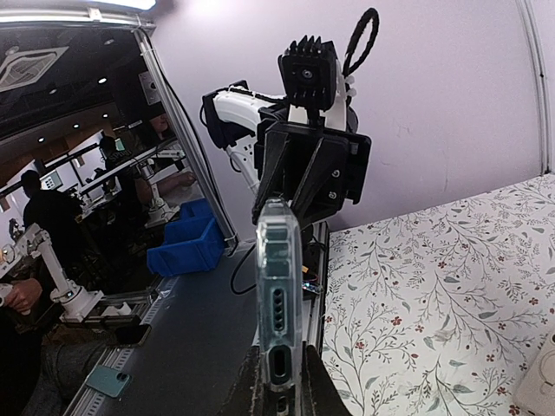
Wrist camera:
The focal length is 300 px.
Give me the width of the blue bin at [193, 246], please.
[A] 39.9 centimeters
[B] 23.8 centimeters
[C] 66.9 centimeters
[B]
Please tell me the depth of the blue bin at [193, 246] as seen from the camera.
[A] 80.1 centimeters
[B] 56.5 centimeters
[A]
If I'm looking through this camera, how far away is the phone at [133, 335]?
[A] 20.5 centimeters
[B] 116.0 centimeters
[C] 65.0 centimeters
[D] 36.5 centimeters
[C]
